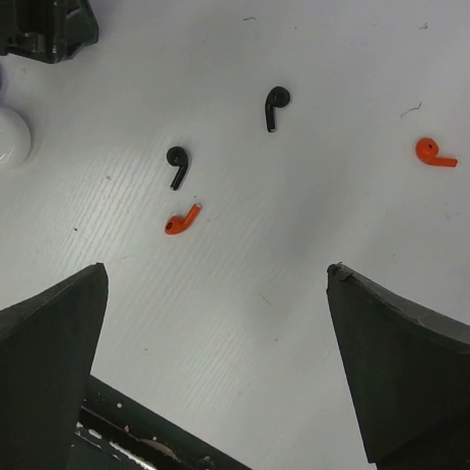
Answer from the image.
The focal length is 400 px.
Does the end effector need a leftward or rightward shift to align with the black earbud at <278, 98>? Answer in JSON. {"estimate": "right"}
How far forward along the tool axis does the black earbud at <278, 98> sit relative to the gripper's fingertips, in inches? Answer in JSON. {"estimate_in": 6.7}
